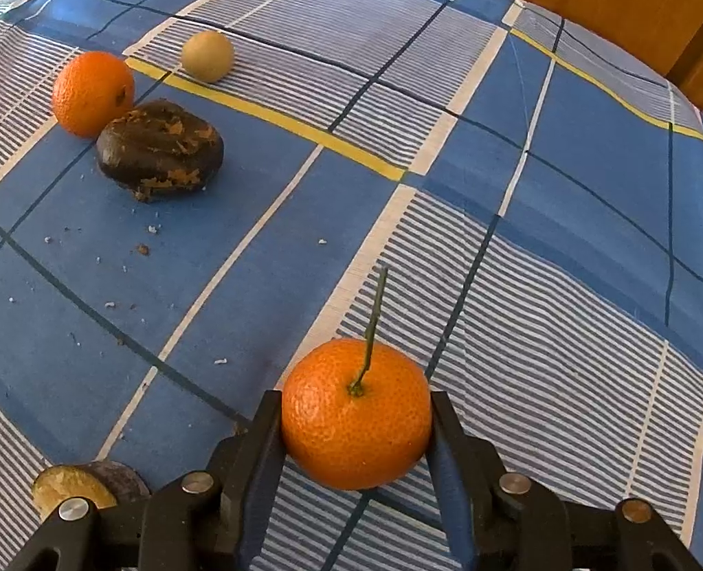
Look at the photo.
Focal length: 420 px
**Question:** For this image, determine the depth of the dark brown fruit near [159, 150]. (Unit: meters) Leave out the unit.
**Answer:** 0.126

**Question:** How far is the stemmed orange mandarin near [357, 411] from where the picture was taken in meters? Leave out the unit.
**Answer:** 0.093

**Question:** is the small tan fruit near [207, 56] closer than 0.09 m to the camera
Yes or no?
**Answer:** no

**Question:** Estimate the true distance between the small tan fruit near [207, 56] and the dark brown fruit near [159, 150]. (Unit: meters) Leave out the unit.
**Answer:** 0.073

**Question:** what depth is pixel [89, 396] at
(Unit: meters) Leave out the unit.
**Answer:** 0.116

